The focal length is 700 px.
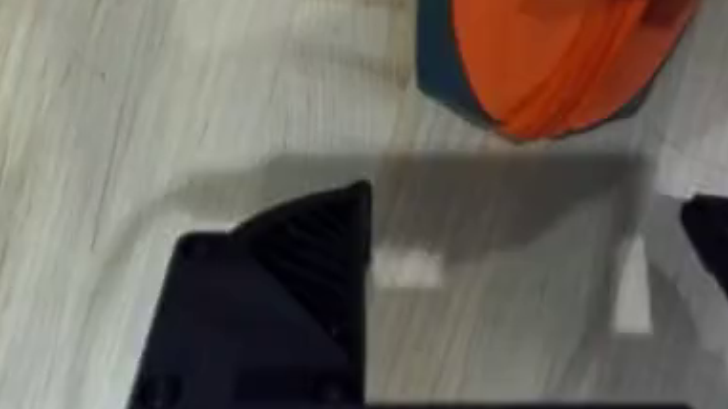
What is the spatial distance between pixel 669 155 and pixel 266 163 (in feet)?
0.466

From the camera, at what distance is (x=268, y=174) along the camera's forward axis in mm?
251

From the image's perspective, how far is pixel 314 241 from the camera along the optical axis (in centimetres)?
16.8

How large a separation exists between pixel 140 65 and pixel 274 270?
13.5 cm

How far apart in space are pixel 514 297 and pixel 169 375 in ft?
0.471

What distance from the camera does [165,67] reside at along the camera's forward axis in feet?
0.838

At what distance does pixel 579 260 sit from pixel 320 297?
12.3 centimetres

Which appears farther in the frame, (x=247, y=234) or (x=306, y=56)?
(x=306, y=56)

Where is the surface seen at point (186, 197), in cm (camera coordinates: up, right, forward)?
(0.3, -6.4, 25.3)

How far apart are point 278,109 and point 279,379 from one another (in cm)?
14.0

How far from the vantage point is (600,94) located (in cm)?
19.7

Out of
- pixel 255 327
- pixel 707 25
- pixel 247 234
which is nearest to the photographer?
pixel 255 327

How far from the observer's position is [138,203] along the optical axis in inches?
10.03

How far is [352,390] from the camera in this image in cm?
12.8

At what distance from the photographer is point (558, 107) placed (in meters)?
0.195

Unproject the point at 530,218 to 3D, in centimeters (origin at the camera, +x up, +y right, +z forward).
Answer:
(-0.5, 5.8, 24.4)

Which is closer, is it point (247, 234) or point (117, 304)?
point (247, 234)

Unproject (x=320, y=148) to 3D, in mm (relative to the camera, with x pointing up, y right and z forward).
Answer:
(20, -16, 250)

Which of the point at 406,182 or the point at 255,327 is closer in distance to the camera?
the point at 255,327

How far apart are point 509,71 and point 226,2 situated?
0.374 ft

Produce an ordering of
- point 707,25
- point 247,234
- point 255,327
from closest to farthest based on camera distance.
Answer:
point 255,327 → point 247,234 → point 707,25

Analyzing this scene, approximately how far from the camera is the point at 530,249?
9.59 inches

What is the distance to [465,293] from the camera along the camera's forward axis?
0.245m
